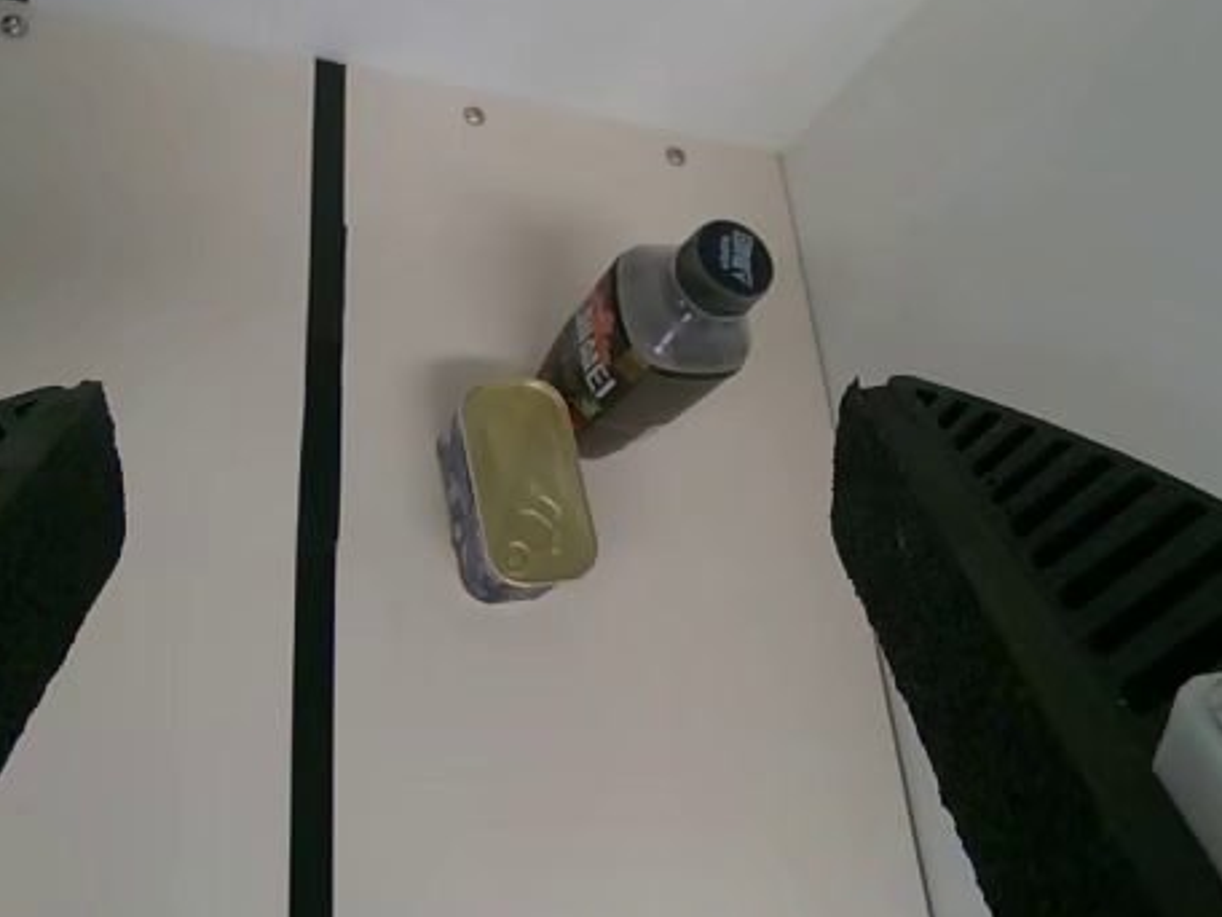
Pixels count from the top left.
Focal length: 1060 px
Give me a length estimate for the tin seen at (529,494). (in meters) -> 0.103m
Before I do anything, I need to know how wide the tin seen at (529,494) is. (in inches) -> 2.5in
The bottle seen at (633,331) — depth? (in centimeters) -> 46.8cm
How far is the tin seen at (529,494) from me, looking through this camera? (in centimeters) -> 49.3cm
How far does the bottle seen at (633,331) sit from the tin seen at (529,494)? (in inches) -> 3.7in
